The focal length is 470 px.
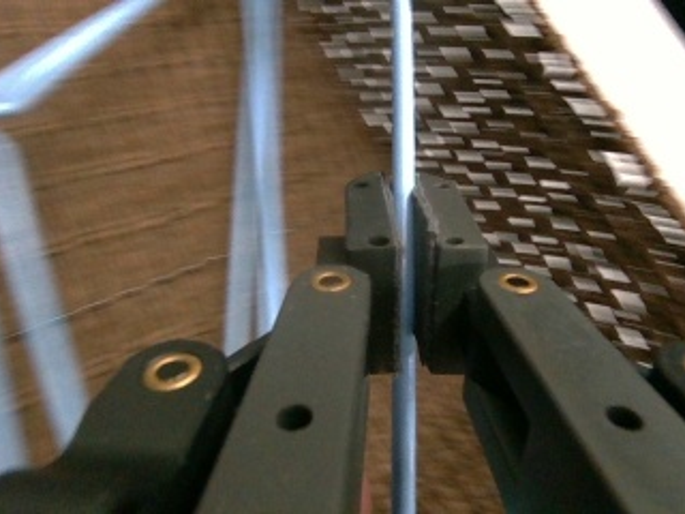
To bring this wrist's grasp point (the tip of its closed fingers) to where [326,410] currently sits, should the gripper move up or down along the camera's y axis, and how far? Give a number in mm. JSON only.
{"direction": "down", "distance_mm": 22}

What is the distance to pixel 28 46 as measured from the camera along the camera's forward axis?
0.207 metres

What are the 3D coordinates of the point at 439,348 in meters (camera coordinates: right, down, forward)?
(0.019, 0.018, 0.090)

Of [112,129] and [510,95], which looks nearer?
[510,95]

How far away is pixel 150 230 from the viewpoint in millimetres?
195

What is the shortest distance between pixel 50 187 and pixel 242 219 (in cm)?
7.4

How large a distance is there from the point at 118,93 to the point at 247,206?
0.250 feet

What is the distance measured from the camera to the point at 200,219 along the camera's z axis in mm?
206

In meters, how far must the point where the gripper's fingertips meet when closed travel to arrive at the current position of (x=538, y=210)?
0.111

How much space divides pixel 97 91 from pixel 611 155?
21.4 cm

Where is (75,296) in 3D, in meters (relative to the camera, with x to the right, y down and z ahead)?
(-0.097, 0.014, 0.175)

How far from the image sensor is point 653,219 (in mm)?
155

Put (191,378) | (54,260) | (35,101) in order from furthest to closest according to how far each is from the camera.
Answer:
1. (35,101)
2. (54,260)
3. (191,378)

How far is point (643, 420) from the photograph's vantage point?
1.97 inches

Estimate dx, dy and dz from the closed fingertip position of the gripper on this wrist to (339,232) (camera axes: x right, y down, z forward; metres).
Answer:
(-0.012, -0.008, 0.125)

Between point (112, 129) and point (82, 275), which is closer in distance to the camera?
point (82, 275)

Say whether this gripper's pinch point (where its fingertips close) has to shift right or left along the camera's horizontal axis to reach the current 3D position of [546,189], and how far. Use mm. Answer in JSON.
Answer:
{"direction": "right", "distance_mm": 72}

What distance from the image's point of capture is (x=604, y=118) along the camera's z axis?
158 mm

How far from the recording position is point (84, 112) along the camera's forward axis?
20.5 cm

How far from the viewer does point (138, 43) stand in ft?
0.753

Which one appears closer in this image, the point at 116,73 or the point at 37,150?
the point at 37,150

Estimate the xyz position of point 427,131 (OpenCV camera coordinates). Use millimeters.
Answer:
(42, -62, 229)

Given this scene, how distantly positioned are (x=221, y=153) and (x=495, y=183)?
0.421 feet

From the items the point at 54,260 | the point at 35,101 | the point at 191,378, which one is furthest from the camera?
the point at 35,101

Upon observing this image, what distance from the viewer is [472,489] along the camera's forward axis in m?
0.203

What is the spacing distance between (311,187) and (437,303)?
15.9cm

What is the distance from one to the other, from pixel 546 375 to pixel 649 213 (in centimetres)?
13.1
